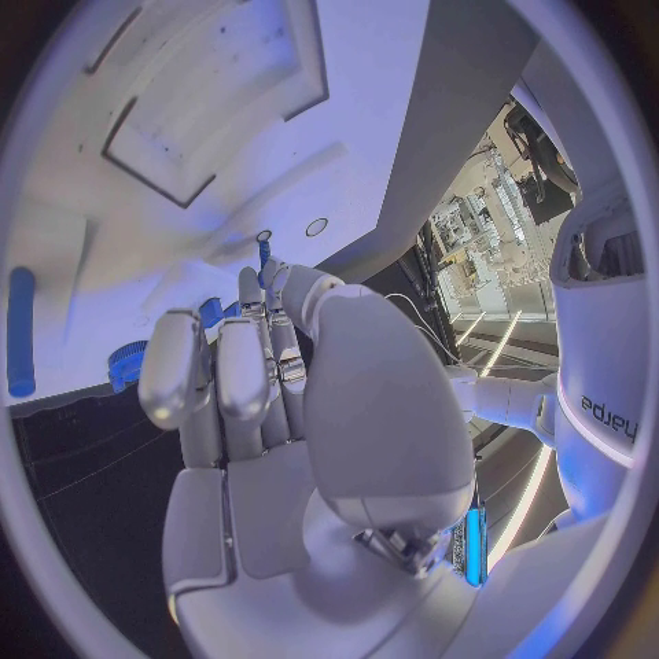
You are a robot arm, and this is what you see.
Which sits further from the lens, the spot at (402, 216) or the spot at (235, 209)?
Answer:
spot at (402, 216)
What's the depth to the spot at (245, 159) (inches)? Roughly is fine. Leave out the unit.
Answer:
3
What's the distance from my viewpoint to the spot at (195, 261) (inches)? Roughly is fine. Leave out the unit.
Answer:
4
Which is the more distant of the spot at (349, 129) and the spot at (247, 253)?
Answer:
spot at (247, 253)
How much distance separates the camera from the spot at (382, 206) (inches)? Roughly is fine. Leave out the unit.
Answer:
8
